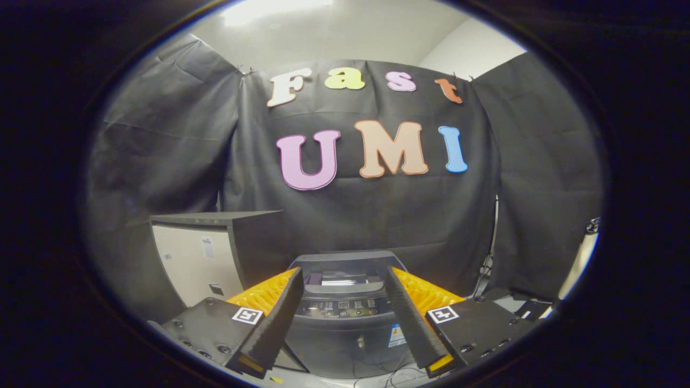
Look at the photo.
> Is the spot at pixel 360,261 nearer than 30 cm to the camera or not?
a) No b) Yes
a
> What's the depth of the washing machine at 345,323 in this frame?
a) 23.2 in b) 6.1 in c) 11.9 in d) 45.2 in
c
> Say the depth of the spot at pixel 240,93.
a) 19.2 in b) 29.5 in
b
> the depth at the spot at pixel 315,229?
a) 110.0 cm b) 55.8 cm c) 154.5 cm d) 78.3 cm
d
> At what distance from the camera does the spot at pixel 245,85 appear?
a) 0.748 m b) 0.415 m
a
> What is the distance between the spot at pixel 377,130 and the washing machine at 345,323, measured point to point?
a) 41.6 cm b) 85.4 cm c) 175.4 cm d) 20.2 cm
b
